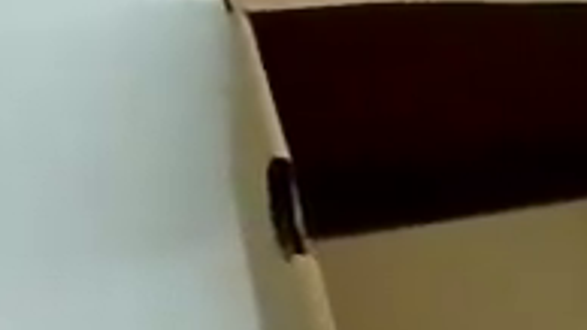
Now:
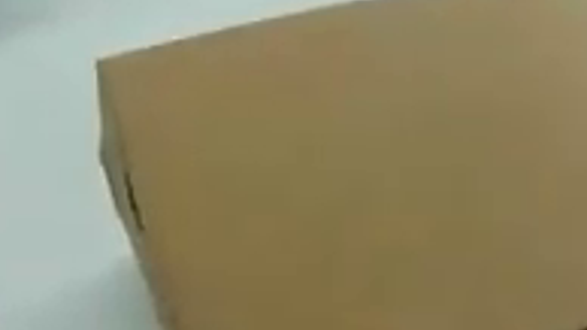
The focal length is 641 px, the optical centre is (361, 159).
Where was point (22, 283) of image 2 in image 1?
[84, 212]
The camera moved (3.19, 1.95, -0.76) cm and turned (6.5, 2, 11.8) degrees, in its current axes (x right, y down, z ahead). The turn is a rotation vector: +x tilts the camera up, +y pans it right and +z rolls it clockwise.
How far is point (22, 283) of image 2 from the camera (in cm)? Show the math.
In image 1: (84, 212)
Lens distortion: too large to triangulate
Depth ≈ 23.8 cm
